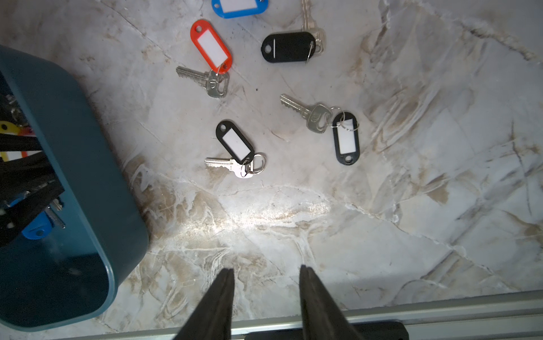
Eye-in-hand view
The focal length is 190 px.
If the teal storage box at (65, 272) were shoved to the left across the picture, would it head toward the edge or the middle? the edge
A puck slides from the teal storage box at (65, 272) horizontally toward the left border of the image. Will it go over the image's central vertical line? no
